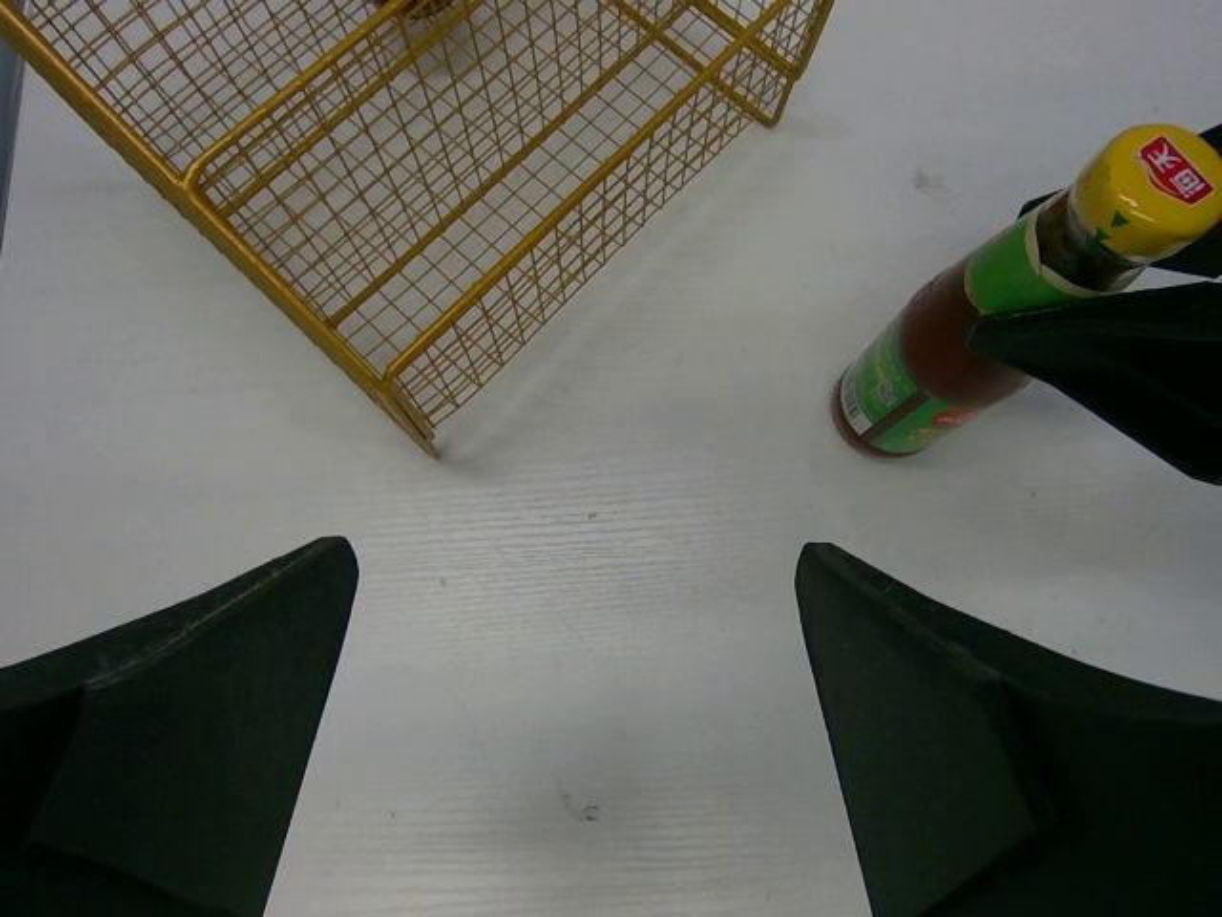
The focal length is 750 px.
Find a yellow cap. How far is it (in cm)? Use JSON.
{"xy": [1148, 195], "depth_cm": 17.9}
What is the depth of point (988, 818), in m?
0.076
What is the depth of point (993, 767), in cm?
7.5
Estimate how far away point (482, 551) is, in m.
0.344
